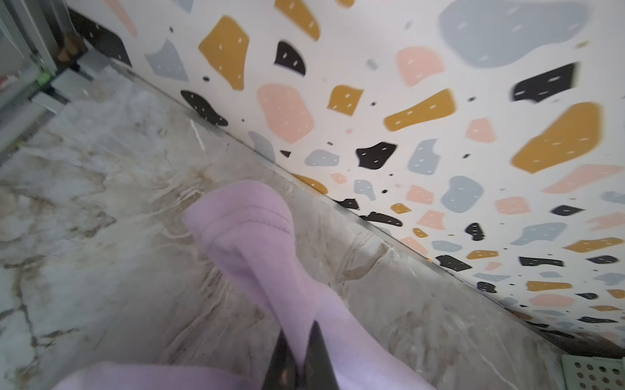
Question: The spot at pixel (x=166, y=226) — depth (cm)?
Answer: 18.8 centimeters

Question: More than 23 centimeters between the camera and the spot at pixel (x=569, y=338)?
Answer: yep

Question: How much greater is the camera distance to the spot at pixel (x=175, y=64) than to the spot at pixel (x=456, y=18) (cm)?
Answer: 6.9 centimeters

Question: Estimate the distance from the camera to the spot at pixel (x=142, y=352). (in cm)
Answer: 15.8 centimeters

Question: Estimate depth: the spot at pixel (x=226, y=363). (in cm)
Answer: 18.2 centimeters

